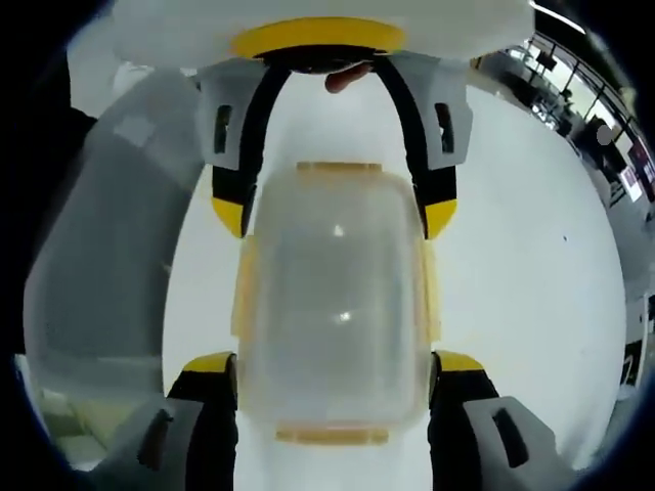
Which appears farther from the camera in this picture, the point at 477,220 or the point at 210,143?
the point at 477,220

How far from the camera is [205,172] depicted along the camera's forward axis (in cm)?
24.5

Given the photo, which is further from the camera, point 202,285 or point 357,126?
point 357,126

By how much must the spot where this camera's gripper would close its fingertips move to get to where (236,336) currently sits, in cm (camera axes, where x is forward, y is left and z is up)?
(4.6, 9.8, -2.1)

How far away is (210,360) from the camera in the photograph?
83 mm

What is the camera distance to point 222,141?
0.261 feet

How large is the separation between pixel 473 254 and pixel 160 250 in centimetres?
36.6

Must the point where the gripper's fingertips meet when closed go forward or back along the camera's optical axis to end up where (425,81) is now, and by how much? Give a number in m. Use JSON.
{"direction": "back", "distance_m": 0.071}

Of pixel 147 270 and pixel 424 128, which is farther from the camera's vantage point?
pixel 147 270

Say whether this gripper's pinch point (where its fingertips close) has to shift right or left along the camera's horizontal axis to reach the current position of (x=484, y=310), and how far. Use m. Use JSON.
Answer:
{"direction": "right", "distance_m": 0.150}

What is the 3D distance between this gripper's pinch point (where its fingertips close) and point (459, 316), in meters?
0.126

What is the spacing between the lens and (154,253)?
7.70 inches

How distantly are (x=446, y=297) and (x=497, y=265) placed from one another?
87 mm

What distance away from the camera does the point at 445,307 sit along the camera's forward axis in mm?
185

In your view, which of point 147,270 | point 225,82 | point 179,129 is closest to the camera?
point 225,82

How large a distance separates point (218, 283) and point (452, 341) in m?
0.237

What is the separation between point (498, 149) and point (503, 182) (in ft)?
0.315

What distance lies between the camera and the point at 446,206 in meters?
0.110

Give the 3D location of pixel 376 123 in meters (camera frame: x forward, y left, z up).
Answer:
(0.277, -0.066, 0.193)

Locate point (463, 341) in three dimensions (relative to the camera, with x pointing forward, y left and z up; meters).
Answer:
(0.172, -0.129, -0.087)

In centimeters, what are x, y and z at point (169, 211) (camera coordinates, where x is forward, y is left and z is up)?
(22.0, 21.0, 5.4)

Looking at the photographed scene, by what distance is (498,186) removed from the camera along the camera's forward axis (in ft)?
0.793

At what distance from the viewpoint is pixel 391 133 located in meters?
0.269

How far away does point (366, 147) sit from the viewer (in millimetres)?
256

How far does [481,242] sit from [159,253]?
383 mm

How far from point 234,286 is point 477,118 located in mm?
524

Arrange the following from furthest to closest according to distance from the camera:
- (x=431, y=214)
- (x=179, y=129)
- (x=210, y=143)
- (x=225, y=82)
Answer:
(x=179, y=129), (x=431, y=214), (x=210, y=143), (x=225, y=82)
